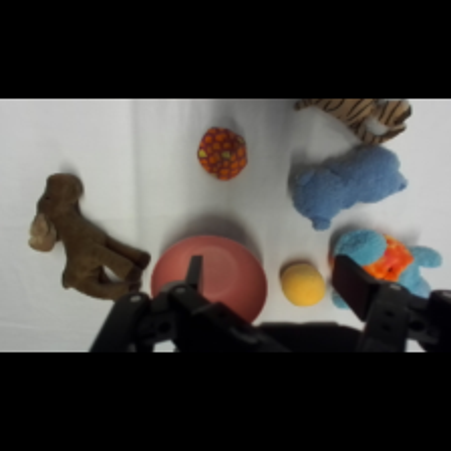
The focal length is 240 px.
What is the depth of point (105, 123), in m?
0.353
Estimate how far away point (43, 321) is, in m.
0.459
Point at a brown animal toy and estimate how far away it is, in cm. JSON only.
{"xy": [87, 250], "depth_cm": 35.8}
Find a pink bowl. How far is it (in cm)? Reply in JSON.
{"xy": [234, 278], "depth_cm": 42.3}
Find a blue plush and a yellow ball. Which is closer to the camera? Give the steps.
Blue plush: pixel (369, 174), depth ≈ 32.1 cm
Yellow ball: pixel (303, 284), depth ≈ 37.3 cm
Compare the depths: 32.1 < 37.3
Closer: blue plush
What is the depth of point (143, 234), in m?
0.404
